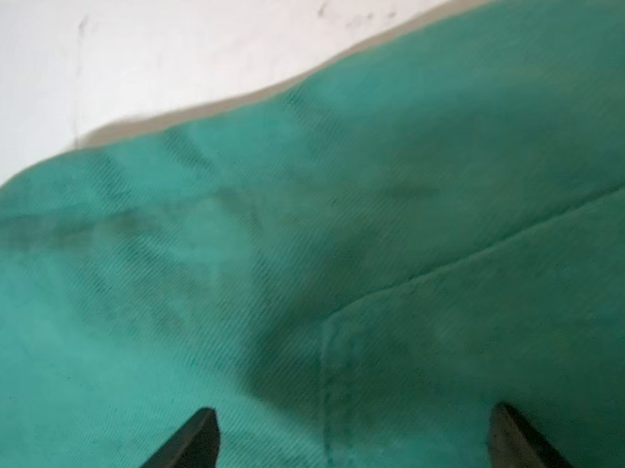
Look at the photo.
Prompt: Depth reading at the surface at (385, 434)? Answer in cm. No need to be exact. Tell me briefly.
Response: Looks like 10 centimetres.

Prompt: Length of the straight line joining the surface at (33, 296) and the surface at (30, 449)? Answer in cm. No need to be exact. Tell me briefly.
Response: Estimated: 6 centimetres.

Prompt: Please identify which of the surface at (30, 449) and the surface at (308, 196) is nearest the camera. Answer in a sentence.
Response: The surface at (308, 196) is in front.

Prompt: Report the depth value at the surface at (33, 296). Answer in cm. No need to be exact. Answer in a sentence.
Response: I'd say 15 centimetres.

